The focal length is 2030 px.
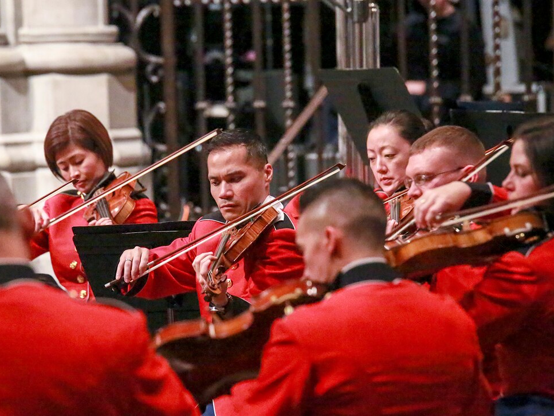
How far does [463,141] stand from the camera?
243 inches

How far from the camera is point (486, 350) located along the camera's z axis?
191 inches

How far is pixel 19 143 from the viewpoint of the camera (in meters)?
10.5

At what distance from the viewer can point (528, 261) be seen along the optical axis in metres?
4.58

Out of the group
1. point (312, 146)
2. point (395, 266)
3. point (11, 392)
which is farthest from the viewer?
point (312, 146)

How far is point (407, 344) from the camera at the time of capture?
3.95 meters

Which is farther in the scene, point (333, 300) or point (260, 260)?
point (260, 260)

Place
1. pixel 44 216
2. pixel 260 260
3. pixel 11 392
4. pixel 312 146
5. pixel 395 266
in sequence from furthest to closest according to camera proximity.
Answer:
pixel 312 146
pixel 44 216
pixel 260 260
pixel 395 266
pixel 11 392

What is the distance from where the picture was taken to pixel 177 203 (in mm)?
11452

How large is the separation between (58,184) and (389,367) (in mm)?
6631

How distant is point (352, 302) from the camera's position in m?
3.98

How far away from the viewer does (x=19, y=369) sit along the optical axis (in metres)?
3.67

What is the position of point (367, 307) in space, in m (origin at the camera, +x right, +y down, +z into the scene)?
(0.18, 0.20, 3.98)

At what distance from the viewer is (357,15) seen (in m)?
8.07

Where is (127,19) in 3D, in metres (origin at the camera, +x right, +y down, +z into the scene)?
(-0.88, -1.11, 11.93)

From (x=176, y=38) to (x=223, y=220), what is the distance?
6208 millimetres

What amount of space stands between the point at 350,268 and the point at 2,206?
73 centimetres

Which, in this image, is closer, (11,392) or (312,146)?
(11,392)

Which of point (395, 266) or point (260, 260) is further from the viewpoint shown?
point (260, 260)

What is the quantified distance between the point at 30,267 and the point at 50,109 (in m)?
6.64

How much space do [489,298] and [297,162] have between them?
7438mm

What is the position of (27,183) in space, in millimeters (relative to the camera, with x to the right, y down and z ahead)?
(-1293, -128, 10481)

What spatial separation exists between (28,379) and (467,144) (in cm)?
276
